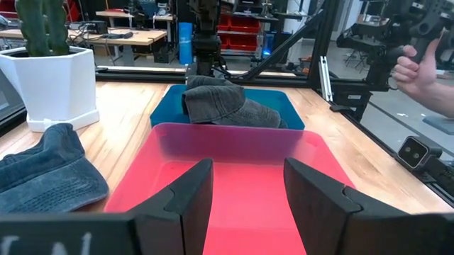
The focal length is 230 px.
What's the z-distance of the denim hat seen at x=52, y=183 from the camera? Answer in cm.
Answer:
about 27.0 cm
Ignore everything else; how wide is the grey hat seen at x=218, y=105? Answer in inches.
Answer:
about 2.7 in
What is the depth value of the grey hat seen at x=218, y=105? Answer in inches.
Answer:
about 14.0 in
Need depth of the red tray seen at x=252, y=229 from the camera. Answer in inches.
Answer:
about 10.7 in
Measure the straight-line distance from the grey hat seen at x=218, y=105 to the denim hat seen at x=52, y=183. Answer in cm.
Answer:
about 23.4 cm
